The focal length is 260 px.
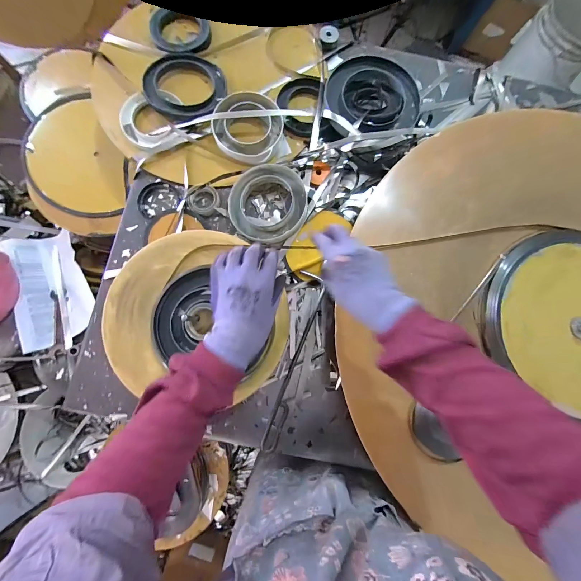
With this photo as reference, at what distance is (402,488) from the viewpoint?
15.82 inches

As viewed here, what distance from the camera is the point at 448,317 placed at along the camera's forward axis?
0.44m

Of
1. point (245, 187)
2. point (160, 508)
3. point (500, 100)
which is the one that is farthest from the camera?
point (500, 100)

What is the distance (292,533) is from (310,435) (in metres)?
0.18

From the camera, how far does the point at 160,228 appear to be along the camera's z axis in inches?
19.19

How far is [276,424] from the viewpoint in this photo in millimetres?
461

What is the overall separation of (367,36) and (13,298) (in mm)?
2056

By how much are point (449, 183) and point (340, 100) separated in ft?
0.89

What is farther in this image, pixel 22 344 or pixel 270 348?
pixel 22 344

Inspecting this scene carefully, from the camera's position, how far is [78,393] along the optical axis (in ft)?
1.49

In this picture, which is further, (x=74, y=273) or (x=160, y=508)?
(x=74, y=273)

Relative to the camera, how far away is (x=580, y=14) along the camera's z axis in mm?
1204

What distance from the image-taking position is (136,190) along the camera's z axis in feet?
1.66

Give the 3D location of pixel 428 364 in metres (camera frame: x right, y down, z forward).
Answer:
(0.139, 0.074, 0.265)

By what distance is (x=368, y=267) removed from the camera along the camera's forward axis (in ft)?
1.00

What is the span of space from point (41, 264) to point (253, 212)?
1.959 ft

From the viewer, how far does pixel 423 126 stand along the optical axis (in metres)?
0.56

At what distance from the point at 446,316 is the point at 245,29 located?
738mm

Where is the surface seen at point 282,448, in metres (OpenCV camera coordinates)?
(-0.014, 0.274, 0.456)

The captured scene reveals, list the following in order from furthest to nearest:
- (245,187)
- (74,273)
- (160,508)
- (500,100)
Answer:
(74,273) → (500,100) → (245,187) → (160,508)

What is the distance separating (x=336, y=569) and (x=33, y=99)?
3.738 feet

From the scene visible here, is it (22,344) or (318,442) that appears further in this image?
(22,344)

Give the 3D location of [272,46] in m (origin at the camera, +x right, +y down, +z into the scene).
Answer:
(-0.040, -0.527, 0.568)
